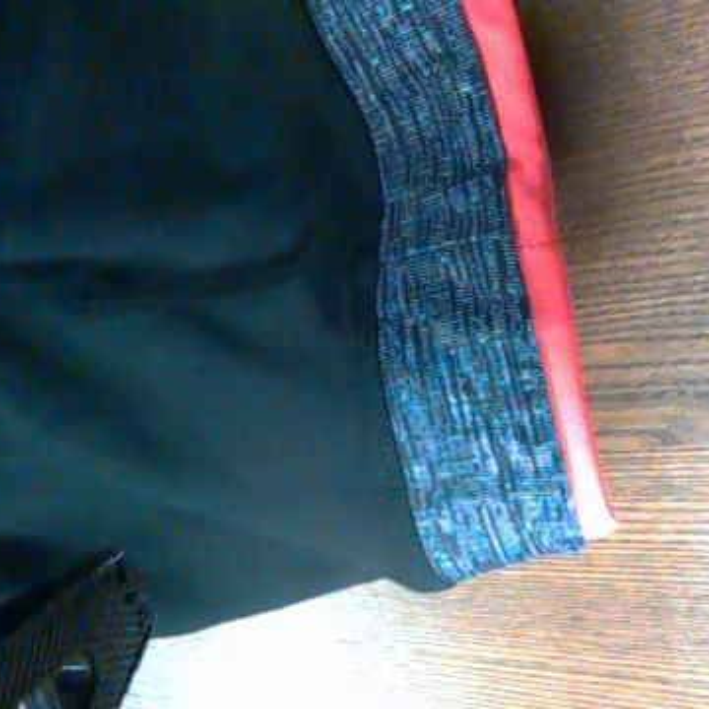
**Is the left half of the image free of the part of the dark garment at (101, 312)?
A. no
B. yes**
A

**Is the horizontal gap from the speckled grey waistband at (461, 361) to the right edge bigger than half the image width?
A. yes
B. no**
B

